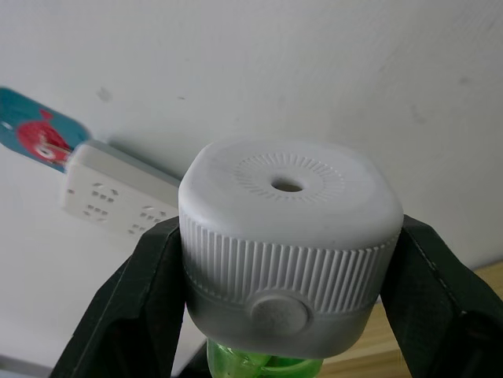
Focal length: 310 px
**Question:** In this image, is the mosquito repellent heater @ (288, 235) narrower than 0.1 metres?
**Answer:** Yep.

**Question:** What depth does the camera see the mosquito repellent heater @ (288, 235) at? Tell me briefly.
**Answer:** Seen from the camera, the mosquito repellent heater @ (288, 235) lies at a depth of 6 centimetres.

